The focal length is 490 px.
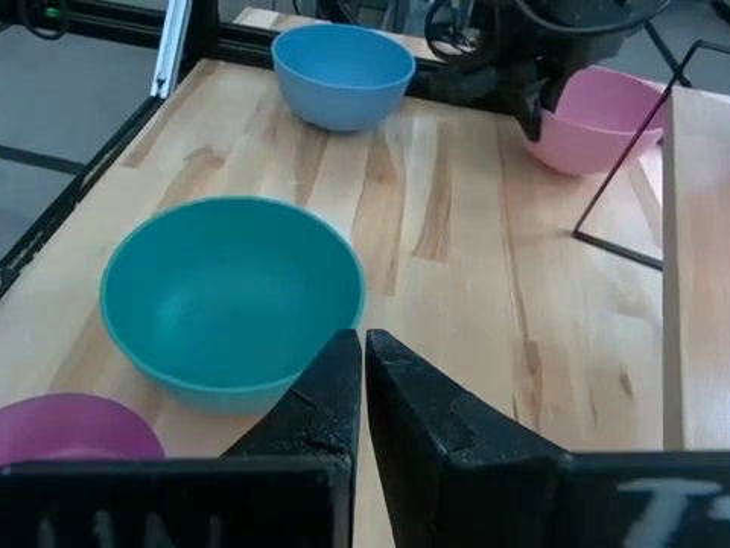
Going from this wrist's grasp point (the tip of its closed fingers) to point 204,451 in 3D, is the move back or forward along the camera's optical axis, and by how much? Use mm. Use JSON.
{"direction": "forward", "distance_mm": 173}

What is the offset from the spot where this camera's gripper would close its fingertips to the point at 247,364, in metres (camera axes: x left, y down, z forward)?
(0.078, 0.040, 0.206)

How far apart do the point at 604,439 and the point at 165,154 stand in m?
0.43

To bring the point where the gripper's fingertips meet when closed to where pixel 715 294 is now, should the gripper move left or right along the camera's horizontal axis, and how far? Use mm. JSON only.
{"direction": "right", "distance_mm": 148}

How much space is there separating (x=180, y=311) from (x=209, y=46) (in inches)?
16.40

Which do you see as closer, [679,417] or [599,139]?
[679,417]

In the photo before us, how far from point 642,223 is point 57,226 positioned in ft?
1.75

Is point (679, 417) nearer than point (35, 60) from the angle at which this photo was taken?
Yes

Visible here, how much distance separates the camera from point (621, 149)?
453 mm

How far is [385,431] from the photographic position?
87 millimetres

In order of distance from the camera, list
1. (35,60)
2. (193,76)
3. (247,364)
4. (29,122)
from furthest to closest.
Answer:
(35,60) → (29,122) → (193,76) → (247,364)

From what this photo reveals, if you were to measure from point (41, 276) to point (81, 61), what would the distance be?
2435 millimetres

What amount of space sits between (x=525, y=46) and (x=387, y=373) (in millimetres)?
422

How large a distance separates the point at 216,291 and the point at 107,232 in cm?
12.3

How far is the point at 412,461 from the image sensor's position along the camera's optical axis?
7.3 cm

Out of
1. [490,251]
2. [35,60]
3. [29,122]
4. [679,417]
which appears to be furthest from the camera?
[35,60]

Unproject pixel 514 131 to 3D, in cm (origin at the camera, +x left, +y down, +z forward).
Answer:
(-17.3, -16.6, 59.3)

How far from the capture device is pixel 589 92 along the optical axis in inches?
21.46

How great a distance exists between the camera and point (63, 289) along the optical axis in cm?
33.9

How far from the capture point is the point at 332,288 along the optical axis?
1.053ft

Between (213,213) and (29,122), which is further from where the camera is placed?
(29,122)

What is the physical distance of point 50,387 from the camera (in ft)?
0.95

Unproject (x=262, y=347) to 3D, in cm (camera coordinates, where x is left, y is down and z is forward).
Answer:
(6.9, 4.9, 32.6)

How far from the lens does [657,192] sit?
0.55m

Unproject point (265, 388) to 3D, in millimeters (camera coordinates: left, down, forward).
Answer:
(49, 56, 241)

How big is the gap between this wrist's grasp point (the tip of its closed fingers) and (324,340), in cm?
21.0

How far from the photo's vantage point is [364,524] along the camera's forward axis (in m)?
0.27
